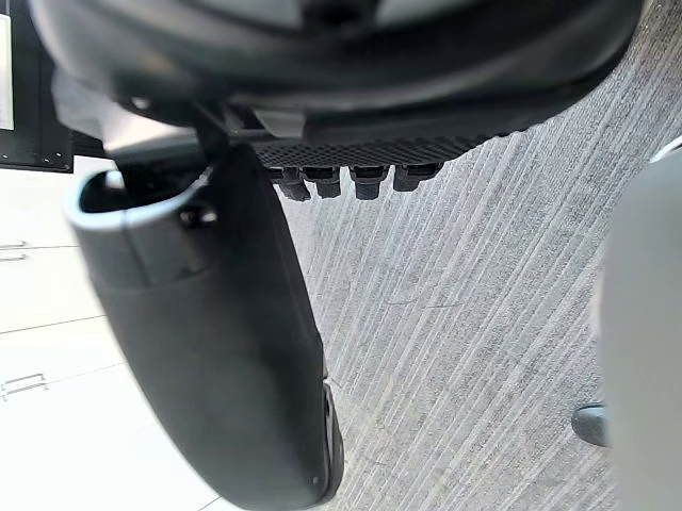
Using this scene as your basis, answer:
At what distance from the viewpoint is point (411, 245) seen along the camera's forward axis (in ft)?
2.356

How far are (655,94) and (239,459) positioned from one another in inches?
25.85

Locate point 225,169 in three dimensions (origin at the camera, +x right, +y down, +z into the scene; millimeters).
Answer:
(-20, -15, 52)

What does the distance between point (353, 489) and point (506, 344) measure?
0.633 m

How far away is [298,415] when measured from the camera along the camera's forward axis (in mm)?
63

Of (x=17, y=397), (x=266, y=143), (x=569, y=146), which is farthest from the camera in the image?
(x=17, y=397)

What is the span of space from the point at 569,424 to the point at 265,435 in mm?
678

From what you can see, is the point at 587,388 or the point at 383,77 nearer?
the point at 383,77

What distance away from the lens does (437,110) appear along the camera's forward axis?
5.3cm

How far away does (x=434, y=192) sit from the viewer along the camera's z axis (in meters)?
0.672

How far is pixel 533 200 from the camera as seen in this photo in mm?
557

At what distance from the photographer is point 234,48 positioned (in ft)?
0.136

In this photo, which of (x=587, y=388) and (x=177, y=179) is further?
(x=587, y=388)

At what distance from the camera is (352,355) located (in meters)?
0.859

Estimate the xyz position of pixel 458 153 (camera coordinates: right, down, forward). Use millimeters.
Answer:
(28, -26, 79)

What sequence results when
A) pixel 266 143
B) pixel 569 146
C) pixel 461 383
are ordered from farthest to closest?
pixel 461 383 > pixel 569 146 > pixel 266 143

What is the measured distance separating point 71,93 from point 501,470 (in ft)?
2.664

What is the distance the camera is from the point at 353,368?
861 millimetres

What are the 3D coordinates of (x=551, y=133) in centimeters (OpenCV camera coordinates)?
(33.9, -21.0, 53.1)

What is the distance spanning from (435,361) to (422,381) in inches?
2.50

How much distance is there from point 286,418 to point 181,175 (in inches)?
1.88

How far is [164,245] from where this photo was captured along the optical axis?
4.5 cm

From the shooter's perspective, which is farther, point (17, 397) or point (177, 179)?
point (17, 397)
